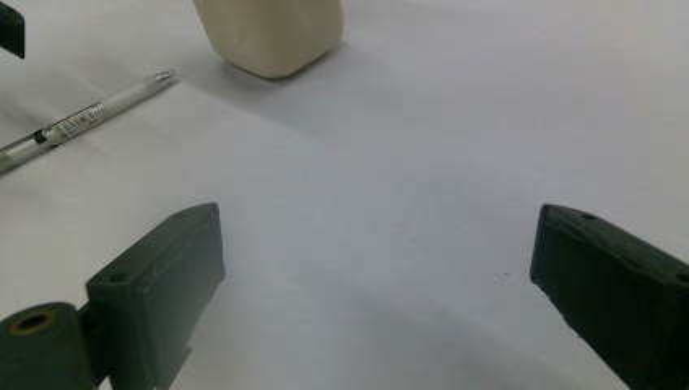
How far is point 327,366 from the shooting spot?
0.124 m

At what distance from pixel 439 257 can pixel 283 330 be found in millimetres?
69

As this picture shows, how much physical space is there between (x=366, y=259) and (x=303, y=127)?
0.316 ft

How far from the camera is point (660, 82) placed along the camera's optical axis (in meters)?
0.205

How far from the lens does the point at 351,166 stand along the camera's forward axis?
0.185 metres

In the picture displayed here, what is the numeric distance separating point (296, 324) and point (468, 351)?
0.207ft

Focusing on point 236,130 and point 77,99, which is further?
point 77,99

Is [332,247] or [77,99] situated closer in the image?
[332,247]

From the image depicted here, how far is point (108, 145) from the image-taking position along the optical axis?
217mm

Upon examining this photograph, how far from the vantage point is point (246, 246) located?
0.525ft

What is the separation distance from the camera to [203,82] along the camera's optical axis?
0.833 feet

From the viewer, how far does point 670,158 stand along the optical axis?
0.551 feet

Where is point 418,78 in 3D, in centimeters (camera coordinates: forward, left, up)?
(23.0, -4.9, 7.6)

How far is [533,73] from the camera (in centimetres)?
22.3

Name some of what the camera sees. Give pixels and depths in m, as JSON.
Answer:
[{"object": "cup", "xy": [273, 28], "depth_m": 0.211}]

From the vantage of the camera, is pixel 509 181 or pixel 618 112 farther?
pixel 618 112

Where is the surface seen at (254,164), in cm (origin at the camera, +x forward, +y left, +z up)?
(19.3, 4.9, 1.6)

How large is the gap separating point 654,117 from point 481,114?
8.8 cm
